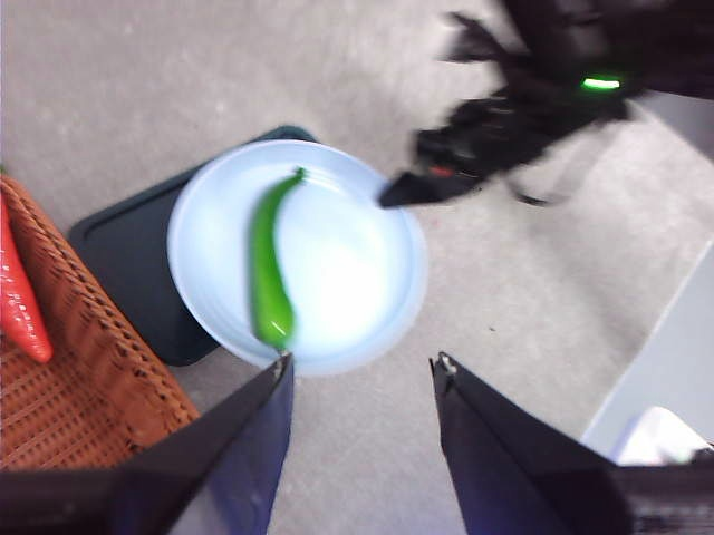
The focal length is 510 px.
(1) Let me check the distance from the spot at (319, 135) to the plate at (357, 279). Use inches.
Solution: 9.2 in
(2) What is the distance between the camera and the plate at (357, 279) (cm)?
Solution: 40.9 cm
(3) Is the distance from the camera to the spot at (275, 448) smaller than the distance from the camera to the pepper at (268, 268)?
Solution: yes
